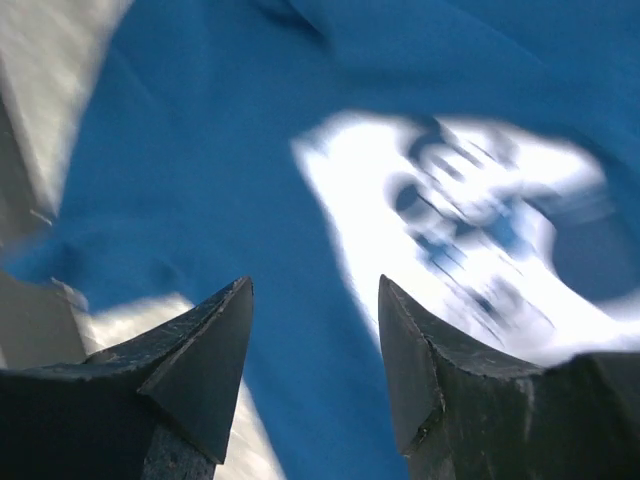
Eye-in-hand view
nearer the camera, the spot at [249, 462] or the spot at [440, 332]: spot at [440, 332]
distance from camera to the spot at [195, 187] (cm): 28.5
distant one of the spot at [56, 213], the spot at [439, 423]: spot at [56, 213]
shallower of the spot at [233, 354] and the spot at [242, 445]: spot at [233, 354]
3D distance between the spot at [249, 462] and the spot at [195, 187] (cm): 21.4
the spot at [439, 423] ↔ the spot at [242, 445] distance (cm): 28.2
